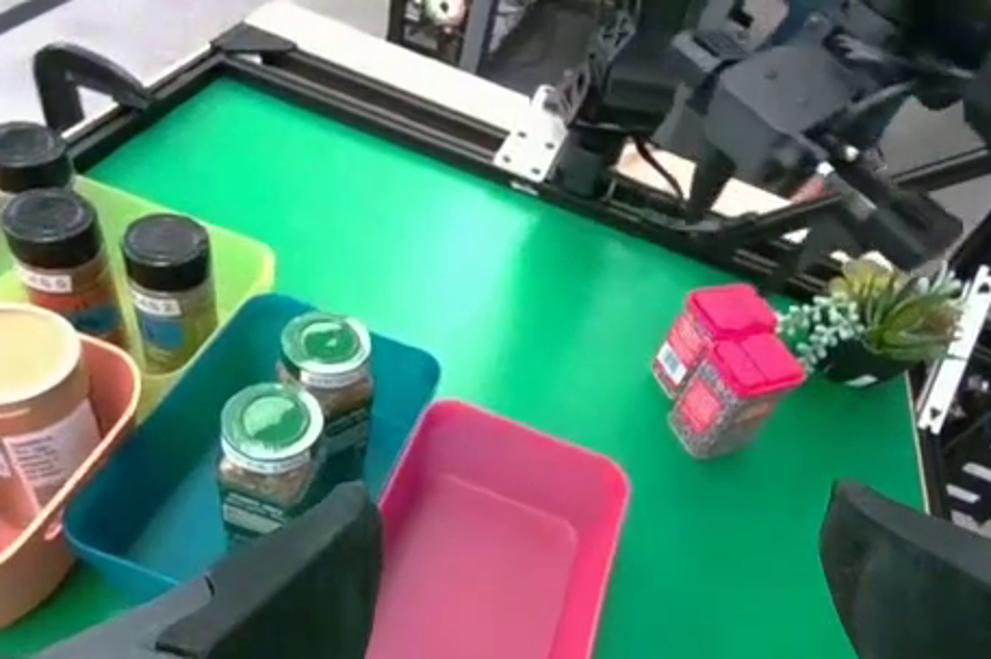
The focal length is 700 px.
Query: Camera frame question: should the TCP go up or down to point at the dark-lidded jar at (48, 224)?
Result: It's up.
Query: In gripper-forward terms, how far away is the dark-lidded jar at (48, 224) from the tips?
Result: Around 0.278 m to go.
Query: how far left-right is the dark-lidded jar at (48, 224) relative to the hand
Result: Roughly 0.268 m to the left.
